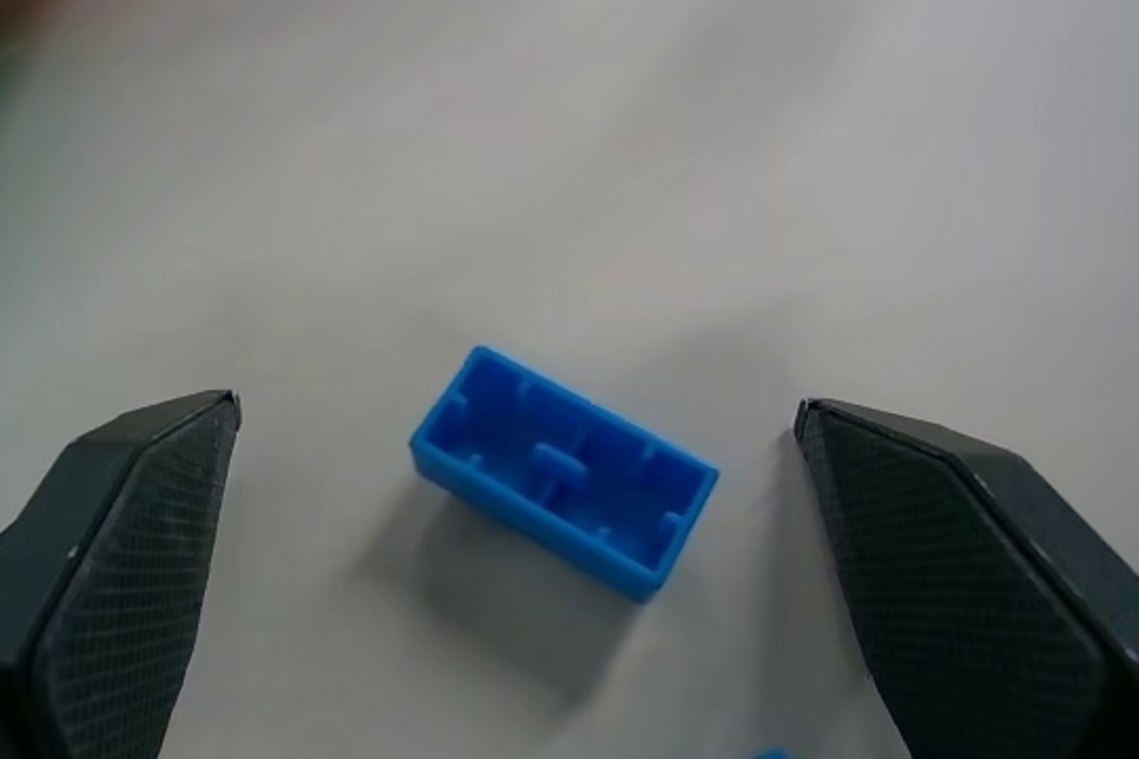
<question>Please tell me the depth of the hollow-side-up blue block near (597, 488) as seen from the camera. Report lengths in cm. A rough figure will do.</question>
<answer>About 10 cm</answer>
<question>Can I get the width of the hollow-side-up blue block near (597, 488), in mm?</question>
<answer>About 17 mm</answer>
